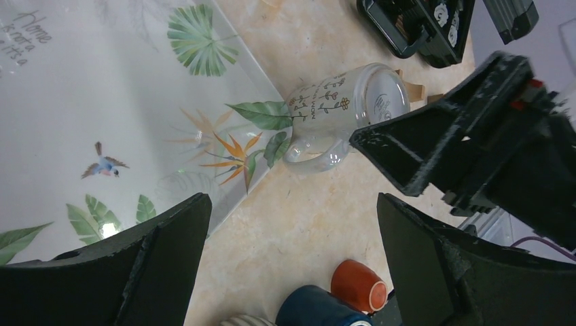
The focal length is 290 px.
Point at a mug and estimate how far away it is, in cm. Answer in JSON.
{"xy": [358, 98], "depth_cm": 26.7}
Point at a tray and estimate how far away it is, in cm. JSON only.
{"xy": [147, 121], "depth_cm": 26.2}
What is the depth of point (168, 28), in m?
0.272
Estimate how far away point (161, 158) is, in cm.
26.9
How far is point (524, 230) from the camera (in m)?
0.766
